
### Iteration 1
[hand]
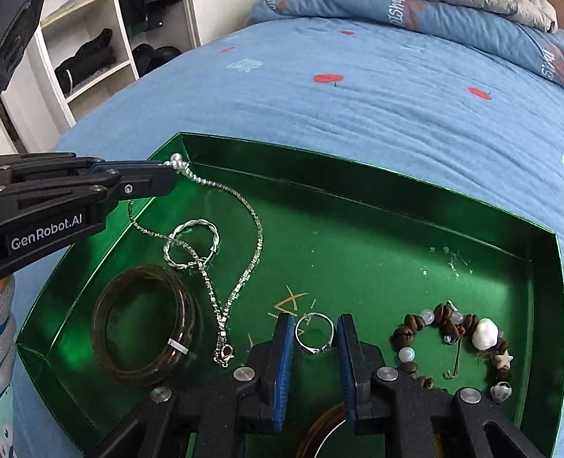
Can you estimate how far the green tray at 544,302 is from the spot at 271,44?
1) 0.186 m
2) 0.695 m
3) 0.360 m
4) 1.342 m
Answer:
2
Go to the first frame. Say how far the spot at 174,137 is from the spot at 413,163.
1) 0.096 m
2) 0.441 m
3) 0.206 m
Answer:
3

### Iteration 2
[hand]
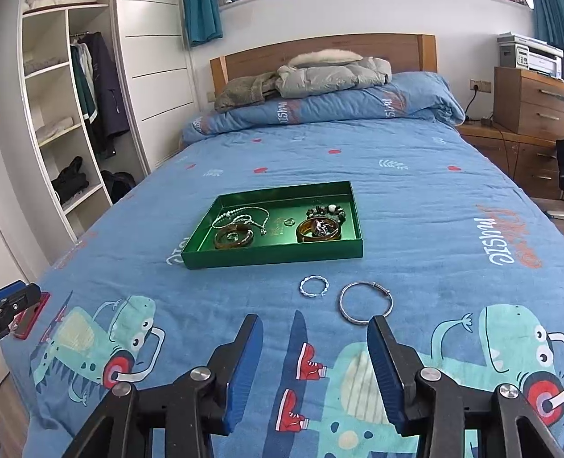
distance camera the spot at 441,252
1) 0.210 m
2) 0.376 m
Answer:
2
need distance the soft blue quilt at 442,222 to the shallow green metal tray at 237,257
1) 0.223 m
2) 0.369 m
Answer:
2
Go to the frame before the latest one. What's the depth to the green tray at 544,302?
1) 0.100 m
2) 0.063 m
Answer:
1
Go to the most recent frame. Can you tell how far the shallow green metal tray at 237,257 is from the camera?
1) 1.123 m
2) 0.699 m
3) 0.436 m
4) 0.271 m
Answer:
3
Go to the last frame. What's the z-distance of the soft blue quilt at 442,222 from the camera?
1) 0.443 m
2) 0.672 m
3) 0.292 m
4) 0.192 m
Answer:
1
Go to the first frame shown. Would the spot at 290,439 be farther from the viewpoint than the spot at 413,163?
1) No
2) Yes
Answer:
1
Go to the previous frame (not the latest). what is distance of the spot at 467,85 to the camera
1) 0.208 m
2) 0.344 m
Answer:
2
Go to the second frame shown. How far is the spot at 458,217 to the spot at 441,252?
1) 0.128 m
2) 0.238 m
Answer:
1
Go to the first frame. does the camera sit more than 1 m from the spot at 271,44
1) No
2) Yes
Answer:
1
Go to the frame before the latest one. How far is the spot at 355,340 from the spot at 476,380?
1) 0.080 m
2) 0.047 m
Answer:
1
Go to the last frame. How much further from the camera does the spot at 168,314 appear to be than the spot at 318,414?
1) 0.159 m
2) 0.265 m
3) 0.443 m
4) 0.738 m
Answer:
1
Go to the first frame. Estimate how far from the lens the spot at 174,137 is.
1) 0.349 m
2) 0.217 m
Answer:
2
